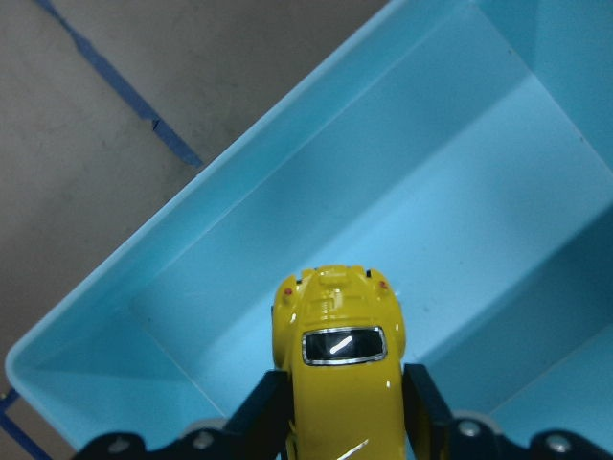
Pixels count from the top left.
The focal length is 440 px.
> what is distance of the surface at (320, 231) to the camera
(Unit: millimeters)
290
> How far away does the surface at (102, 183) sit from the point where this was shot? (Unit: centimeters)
30.0
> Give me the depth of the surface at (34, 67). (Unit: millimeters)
294
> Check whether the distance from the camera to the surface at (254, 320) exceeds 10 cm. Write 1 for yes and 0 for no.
1
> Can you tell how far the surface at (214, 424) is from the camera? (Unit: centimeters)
11.5
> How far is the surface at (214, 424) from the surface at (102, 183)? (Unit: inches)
9.2
